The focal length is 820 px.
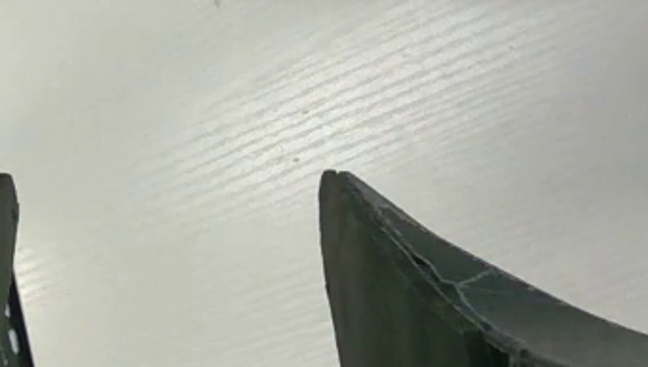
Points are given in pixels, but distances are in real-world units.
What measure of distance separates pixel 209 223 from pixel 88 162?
0.244 feet

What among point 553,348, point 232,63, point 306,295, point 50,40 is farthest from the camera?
point 50,40

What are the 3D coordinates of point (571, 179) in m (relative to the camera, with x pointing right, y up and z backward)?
(0.087, 0.003, -0.318)

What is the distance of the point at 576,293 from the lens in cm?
31.4

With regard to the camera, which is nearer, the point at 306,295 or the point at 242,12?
the point at 306,295

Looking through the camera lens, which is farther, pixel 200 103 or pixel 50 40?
pixel 50 40

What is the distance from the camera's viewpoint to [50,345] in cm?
39.0

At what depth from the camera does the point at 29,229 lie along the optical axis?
1.317ft

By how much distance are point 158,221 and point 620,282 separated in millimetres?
188

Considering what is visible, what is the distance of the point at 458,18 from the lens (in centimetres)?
33.7

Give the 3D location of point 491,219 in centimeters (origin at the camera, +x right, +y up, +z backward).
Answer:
(6.0, -1.2, -32.6)

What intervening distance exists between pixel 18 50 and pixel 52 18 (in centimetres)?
2.7

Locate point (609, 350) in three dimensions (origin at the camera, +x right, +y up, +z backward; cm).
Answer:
(2.4, -1.4, -7.9)

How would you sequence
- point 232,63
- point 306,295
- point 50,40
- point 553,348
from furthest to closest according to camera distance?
point 50,40, point 232,63, point 306,295, point 553,348

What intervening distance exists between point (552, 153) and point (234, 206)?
130mm

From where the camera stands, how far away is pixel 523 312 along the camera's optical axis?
9.1 centimetres

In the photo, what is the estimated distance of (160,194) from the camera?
14.83 inches

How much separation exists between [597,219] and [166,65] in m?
0.195

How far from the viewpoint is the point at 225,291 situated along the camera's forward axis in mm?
361

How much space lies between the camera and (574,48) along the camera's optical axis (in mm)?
322

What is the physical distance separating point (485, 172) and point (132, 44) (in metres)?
0.177

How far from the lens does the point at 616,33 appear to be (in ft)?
1.040

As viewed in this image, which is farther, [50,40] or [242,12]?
[50,40]
